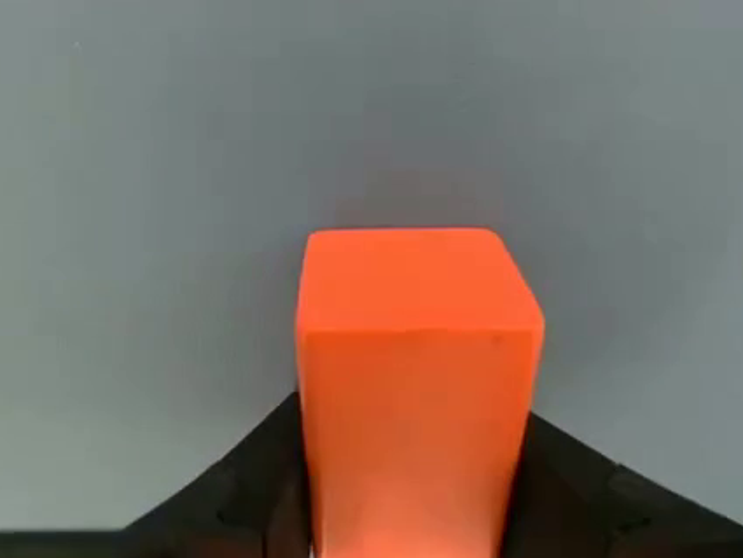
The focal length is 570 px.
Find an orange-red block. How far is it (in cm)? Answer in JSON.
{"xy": [418, 313], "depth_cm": 7.1}
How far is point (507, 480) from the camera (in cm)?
8.1
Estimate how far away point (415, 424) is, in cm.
7.5
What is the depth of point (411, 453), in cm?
7.7
